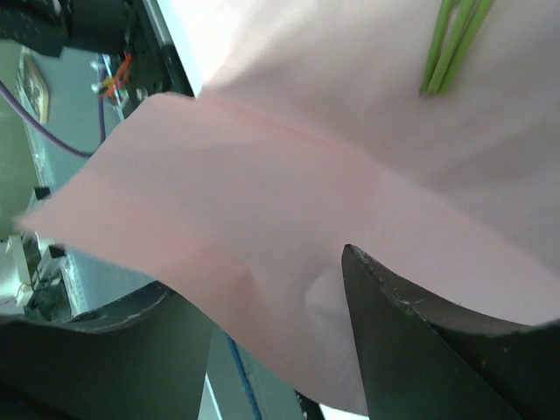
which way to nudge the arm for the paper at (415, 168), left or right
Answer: Right.
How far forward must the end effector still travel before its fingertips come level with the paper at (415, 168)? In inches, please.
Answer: Roughly 2.1in.
